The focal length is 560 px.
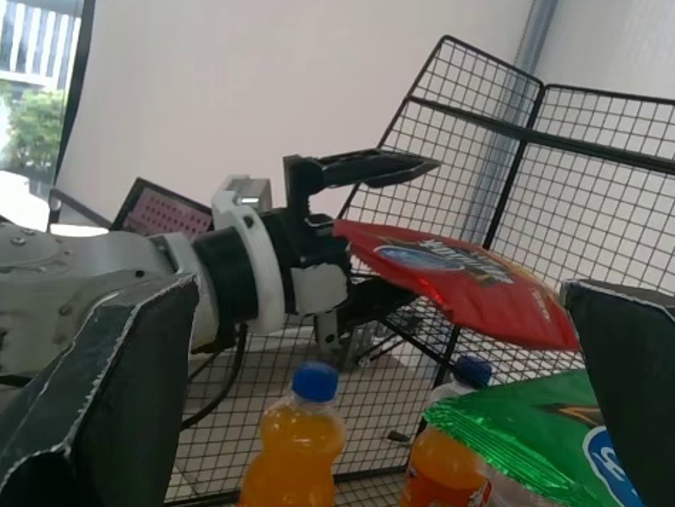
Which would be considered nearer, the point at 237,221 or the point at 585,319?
the point at 585,319

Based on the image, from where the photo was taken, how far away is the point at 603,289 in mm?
90

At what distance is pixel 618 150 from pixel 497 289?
10.0cm

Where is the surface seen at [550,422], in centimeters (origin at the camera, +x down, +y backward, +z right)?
(6.3, -21.1, 8.0)

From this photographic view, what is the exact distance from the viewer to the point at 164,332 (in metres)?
0.08

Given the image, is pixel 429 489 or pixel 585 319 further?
pixel 429 489

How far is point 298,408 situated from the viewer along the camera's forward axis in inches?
14.12

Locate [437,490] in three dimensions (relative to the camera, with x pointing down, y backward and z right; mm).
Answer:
(176, -422, 75)

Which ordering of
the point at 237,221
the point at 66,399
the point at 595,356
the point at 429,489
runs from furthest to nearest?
the point at 429,489, the point at 237,221, the point at 595,356, the point at 66,399

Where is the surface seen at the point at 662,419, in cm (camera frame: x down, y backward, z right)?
(2.2, -7.6, 4.4)

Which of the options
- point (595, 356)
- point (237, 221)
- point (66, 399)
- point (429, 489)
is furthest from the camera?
point (429, 489)

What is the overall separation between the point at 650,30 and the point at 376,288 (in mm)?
679

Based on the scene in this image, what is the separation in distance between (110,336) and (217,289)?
20.0 centimetres

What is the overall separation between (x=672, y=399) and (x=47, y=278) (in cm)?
22.3

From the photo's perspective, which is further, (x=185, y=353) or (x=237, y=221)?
(x=237, y=221)

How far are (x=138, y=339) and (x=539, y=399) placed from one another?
195 mm

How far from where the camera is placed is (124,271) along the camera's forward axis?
0.24m

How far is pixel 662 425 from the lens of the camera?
76mm

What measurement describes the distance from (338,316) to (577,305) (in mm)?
223

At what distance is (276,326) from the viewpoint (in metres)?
0.28

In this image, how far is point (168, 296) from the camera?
0.286 feet

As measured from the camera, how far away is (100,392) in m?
0.06

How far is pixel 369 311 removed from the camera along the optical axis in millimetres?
326
